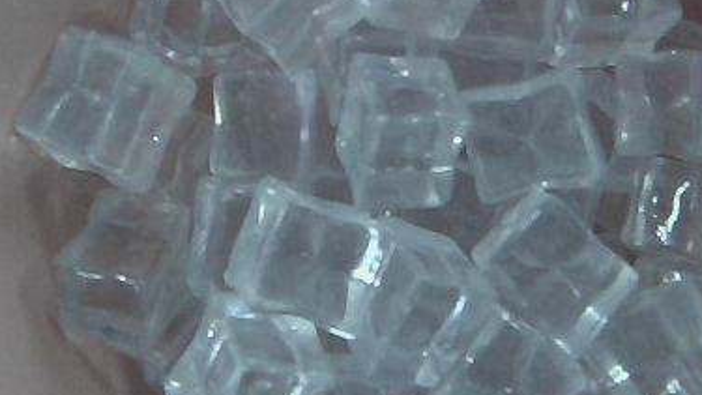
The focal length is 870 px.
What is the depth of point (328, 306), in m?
0.16
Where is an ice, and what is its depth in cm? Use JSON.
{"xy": [422, 191], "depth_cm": 16.7}
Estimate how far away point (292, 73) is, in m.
0.17
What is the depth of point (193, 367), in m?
0.17
